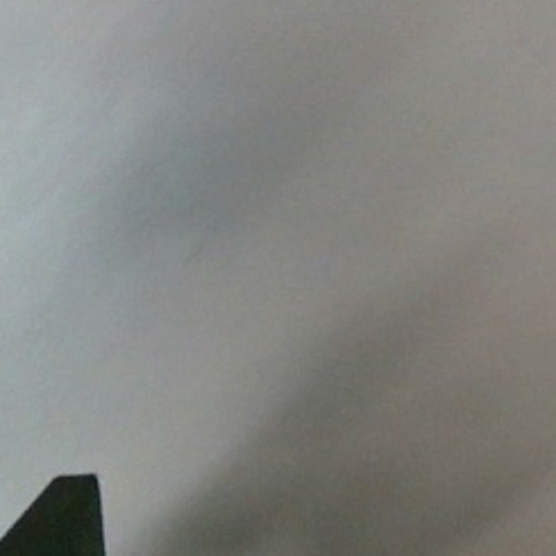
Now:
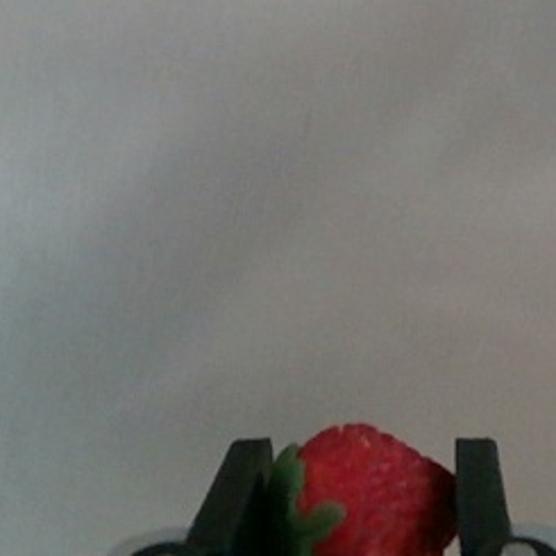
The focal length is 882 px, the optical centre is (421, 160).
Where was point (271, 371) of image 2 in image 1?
[187, 404]
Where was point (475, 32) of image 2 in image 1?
[324, 168]
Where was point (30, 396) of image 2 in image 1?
[11, 416]
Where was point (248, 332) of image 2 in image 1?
[168, 377]
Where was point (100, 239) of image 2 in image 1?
[52, 311]
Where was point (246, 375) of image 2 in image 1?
[169, 406]
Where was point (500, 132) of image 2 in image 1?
[350, 240]
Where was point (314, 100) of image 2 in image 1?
[203, 217]
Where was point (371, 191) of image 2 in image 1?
[252, 281]
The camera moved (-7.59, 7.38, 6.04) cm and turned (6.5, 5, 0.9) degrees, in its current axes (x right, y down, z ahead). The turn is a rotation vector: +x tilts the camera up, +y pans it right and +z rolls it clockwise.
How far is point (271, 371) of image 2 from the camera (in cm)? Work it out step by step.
Match in image 1: (187, 404)
Lens distortion: small
Corrected for the turn = (187, 404) rotated by (-6.5, -5, -0.9) degrees = (96, 529)
Shift in x = 96 - 271 = -175 px
Pixels from centre = 96 - 421 = -325 px
Depth = (focal length * move right - pixels from centre * move ahead) / shift = (882 * (-7.59) - (-325) * 6.04) / (-175) = (-6694.38 - (-1963)) / (-175) = -4731.38 / (-175) = 27.0 cm
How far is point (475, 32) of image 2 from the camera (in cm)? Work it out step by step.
Match in image 1: (324, 168)
Lens distortion: small
Corrected for the turn = (324, 168) rotated by (-6.5, -5, -0.9) degrees = (245, 272)
Shift in y = 272 - 32 = 240 px
Pixels from centre = 272 - 160 = 112 px
Depth = (focal length * move down - pixels from centre * move ahead) / shift = (882 * 7.38 - 112 * 6.04) / 240 = (6509.16 - 676.48) / 240 = 5832.68 / 240 = 24.3 cm
